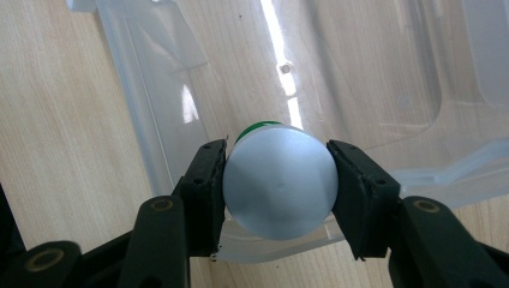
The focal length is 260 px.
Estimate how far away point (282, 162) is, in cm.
8.8
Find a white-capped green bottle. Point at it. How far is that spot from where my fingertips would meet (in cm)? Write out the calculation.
Where the fingertips would meet: pixel (274, 163), depth ≈ 11.2 cm
White-capped green bottle: pixel (280, 183), depth ≈ 8.8 cm
Ahead = object depth - fingertip depth = 8.8 - 11.2 = -2.4 cm
Right of the fingertips ≈ 0.0 cm
Down from the fingertips ≈ 0.5 cm
Straight-line distance = √(ahead² + right² + down²) = √((-2.4)² + 0.0² + 0.5²) = 2.5 cm
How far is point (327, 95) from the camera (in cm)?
18.8
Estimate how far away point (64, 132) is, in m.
0.185
